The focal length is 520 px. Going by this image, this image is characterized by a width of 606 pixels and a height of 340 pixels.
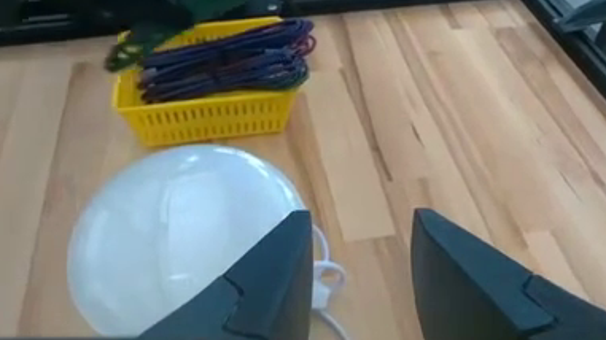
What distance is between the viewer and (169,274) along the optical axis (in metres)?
0.191

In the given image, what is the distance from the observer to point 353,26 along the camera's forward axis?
0.582 meters

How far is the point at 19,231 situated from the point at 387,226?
285 mm

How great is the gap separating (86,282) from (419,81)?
402 mm

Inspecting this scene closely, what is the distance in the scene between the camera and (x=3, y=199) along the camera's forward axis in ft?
1.397

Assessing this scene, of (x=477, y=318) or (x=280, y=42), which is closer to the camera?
(x=477, y=318)

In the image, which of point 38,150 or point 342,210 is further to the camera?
point 38,150

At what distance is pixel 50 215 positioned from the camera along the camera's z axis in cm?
41.6

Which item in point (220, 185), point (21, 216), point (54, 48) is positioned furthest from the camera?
point (54, 48)

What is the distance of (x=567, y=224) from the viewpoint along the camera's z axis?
40.5cm

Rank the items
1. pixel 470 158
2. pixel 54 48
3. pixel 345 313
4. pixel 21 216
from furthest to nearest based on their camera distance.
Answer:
pixel 54 48 > pixel 470 158 > pixel 21 216 > pixel 345 313

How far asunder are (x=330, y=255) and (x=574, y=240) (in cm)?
19.1

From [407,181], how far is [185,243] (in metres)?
0.271

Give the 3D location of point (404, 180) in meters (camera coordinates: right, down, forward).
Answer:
(0.086, 0.008, 0.436)

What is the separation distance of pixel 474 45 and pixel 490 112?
4.27 inches

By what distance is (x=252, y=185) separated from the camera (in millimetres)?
217

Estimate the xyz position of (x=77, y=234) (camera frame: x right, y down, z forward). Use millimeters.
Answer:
(-89, 25, 208)

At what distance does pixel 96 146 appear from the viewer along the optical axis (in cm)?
46.2

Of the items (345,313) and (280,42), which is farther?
(280,42)

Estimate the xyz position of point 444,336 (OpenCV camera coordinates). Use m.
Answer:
(0.024, 0.028, 0.087)

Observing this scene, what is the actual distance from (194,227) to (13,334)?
0.754 ft

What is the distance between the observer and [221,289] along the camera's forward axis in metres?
0.069

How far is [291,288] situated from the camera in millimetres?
71
